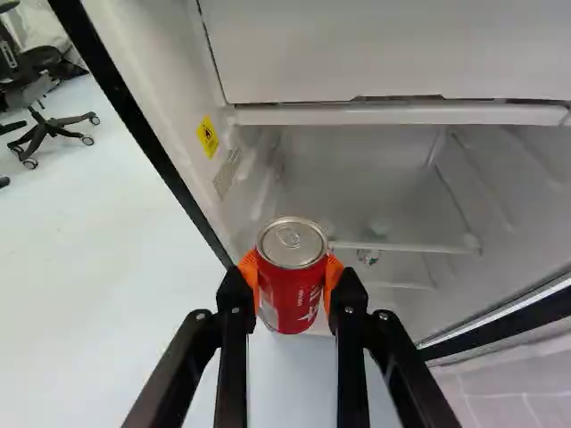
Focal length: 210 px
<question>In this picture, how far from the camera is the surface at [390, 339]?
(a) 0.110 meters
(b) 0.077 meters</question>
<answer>a</answer>
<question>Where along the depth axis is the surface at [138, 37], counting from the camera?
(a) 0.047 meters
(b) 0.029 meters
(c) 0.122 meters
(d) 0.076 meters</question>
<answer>c</answer>
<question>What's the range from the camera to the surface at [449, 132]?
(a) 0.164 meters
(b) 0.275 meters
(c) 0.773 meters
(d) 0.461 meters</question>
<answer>d</answer>
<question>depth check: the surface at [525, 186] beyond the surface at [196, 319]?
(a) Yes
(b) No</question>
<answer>a</answer>
